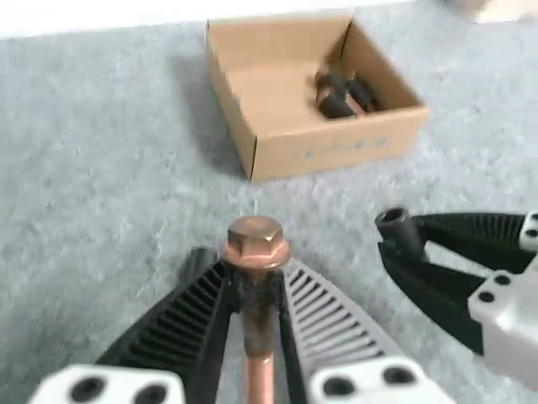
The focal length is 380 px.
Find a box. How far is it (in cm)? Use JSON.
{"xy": [264, 59], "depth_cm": 38.9}
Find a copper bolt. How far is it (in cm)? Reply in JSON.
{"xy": [256, 247], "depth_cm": 11.3}
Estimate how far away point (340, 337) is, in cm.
8.6
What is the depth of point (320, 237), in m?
0.281
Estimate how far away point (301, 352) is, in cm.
8.3
